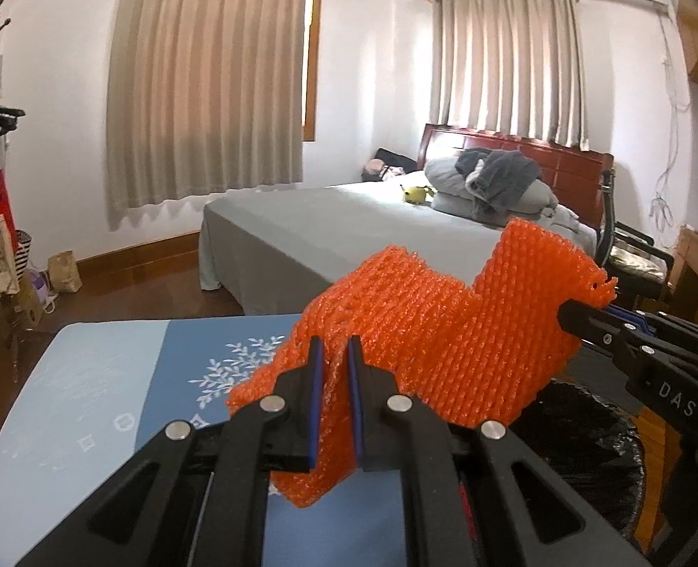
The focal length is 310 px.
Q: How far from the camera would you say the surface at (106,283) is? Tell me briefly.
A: In camera coordinates, the surface at (106,283) has a depth of 159.1 centimeters.
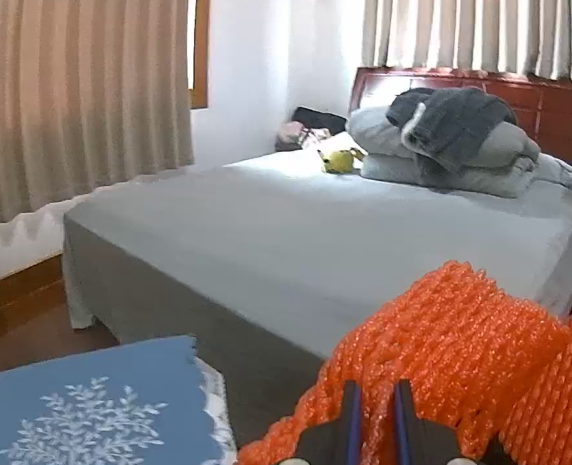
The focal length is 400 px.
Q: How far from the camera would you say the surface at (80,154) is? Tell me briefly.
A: In camera coordinates, the surface at (80,154) has a depth of 193.9 centimeters.
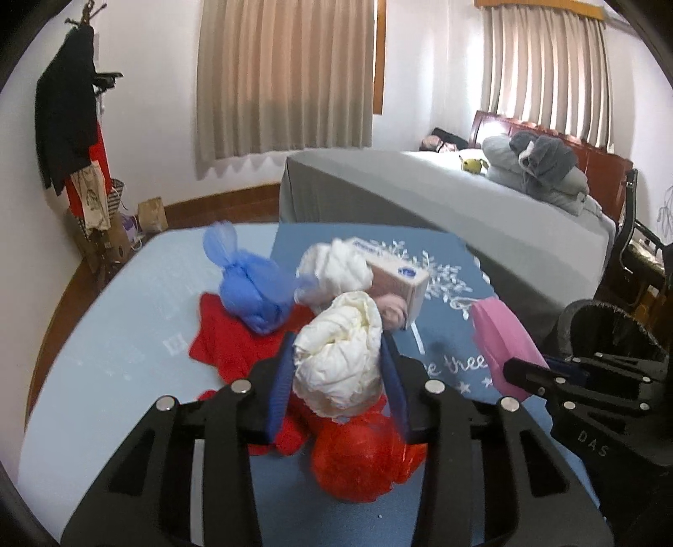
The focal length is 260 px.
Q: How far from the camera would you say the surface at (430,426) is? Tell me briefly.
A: In camera coordinates, the surface at (430,426) has a depth of 6.2 centimeters.
